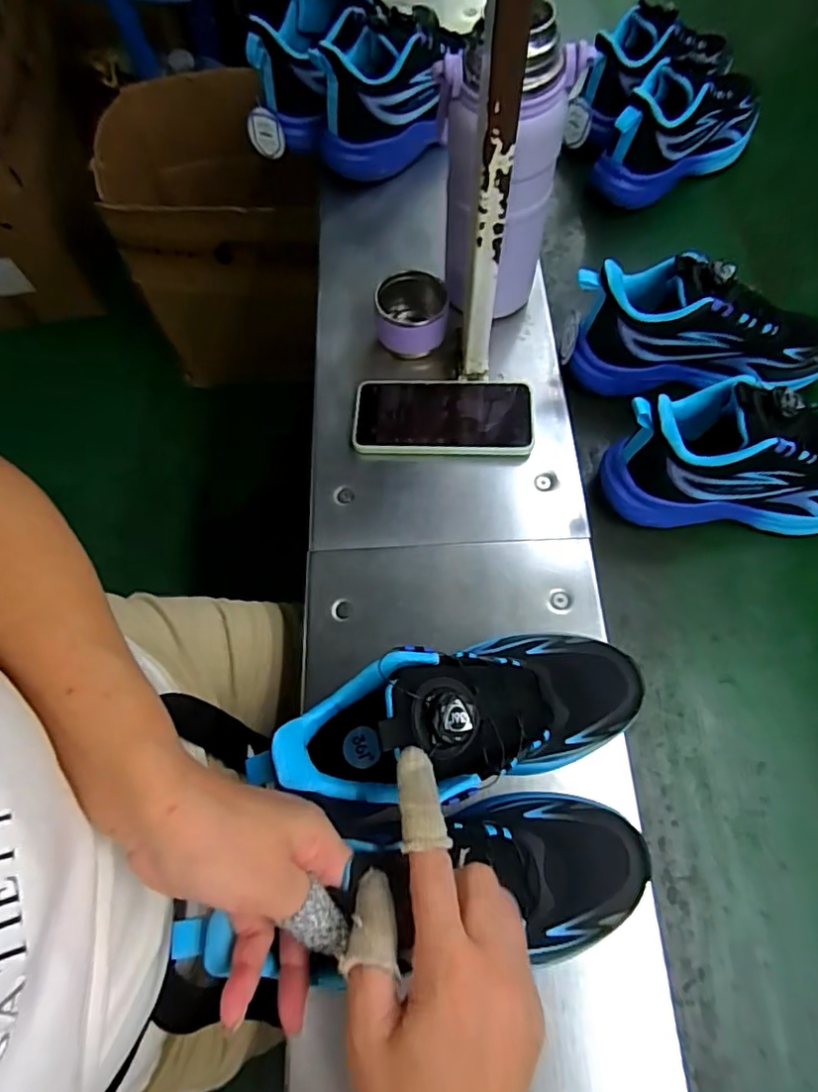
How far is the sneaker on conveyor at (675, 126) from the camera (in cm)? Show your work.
Edge pixels: (696, 68), (625, 210)
Physical size: about 18.1 cm
Size in the image = sqrt((696 - 625)^2 + (210 - 68)^2) = 159 px
Focal length: about 570 px
Depth = focal length * physical size / size in the image = 570 * 18.1 / 159 = 64.9 cm
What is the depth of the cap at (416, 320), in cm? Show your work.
Edge pixels: (411, 270), (411, 360)
Physical size: about 8.7 cm
Size in the image = 360 - 270 = 90 px
Depth = focal length * physical size / size in the image = 570 * 8.7 / 90 = 55.1 cm
